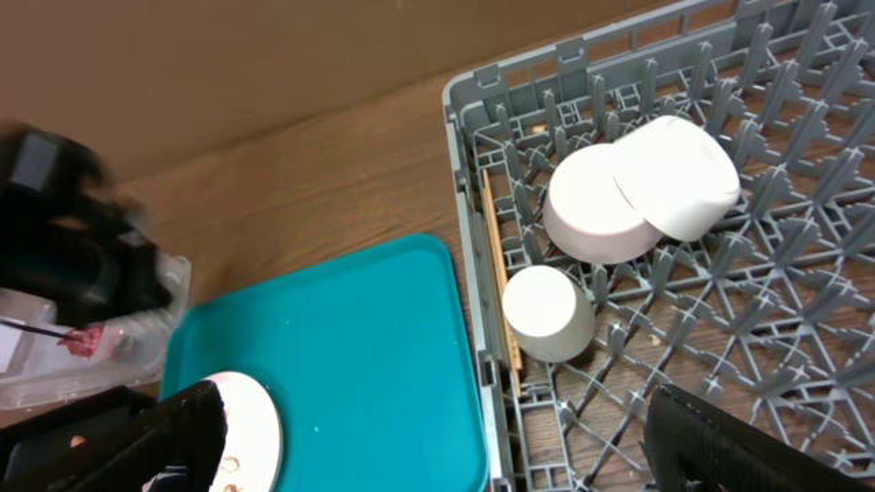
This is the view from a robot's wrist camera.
1. closest to fingertips? the grey dish rack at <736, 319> / the white cup at <544, 305>
Answer in a sentence.
Of the grey dish rack and the white cup at <544, 305>, the one with less distance to the fingertips is the white cup.
